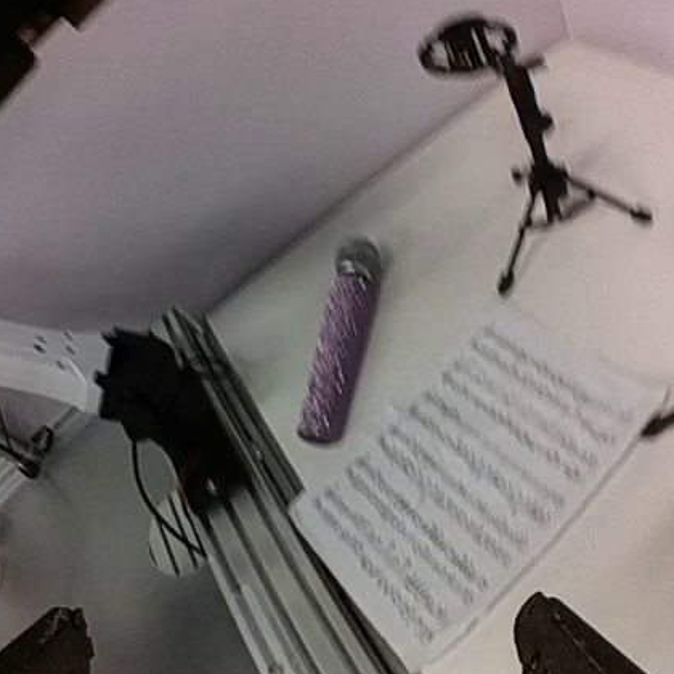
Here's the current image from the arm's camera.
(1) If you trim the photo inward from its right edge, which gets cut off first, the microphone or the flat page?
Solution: the flat page
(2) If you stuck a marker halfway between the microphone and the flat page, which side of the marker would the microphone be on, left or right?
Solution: left
